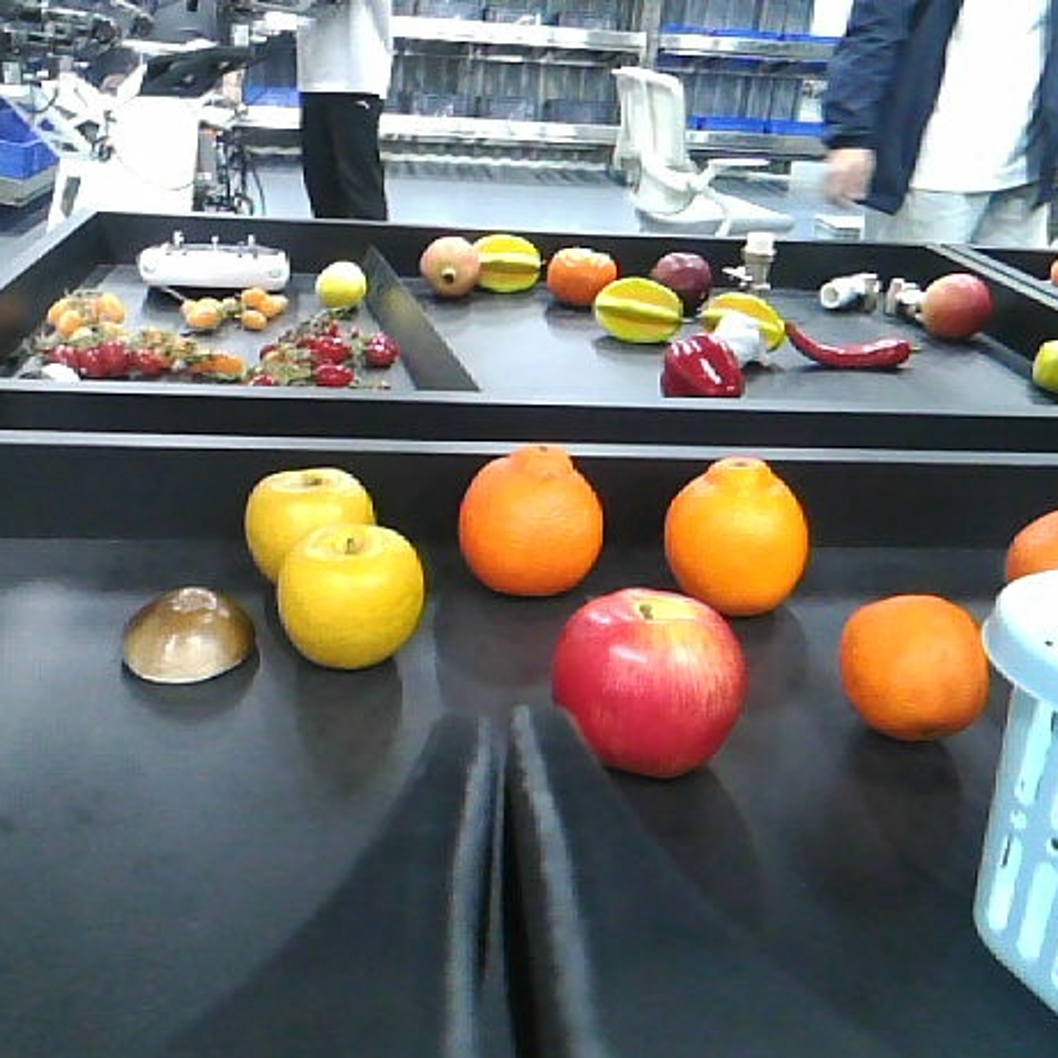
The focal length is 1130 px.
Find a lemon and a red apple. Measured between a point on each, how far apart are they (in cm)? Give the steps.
Lemon: at (353, 585), depth: about 62.8 cm
Red apple: at (649, 661), depth: about 54.5 cm
Offset across the image: about 15.6 cm
Depth offset = 62.8 - 54.5 = 8.3 cm
Straight-line distance = sqrt(offset across the image^2 + depth offset^2) = sqrt(15.6^2 + 8.3^2) = 17.7 cm
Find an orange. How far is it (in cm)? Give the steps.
Location: (737, 534)
Opposite edges: (685, 487), (791, 593)
Apparent size = sqrt((791 - 685)^2 + (593 - 487)^2) = 150 px
Actual size: about 9.6 cm
Depth = focal length * actual size / apparent size = 1130 * 9.6 / 150 = 72.3 cm
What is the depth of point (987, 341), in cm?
145.6
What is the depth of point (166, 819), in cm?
52.4
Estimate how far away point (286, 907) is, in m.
0.480
